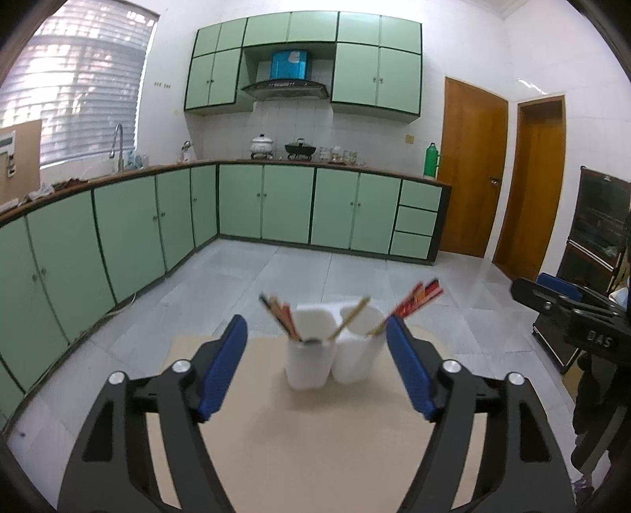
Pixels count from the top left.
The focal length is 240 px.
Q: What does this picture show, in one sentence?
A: It shows a gripper with blue-padded fingers facing white cups of stick-like items on a beige surface, in a kitchen with green cabinets.
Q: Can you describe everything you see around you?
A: I see a kitchen with green cabinets along the walls, a brown countertop, a range hood and pots near the middle of the back counter. In front of my two gripper fingers, white cups holding stick-like items stand on a plain beige surface. There are also two brown doors on the right, a window with blinds on the left and a pale tiled floor.
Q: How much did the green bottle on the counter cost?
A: I can't tell its price from the photo.
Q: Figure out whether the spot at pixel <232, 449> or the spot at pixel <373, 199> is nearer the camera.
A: spot at pixel <232, 449>
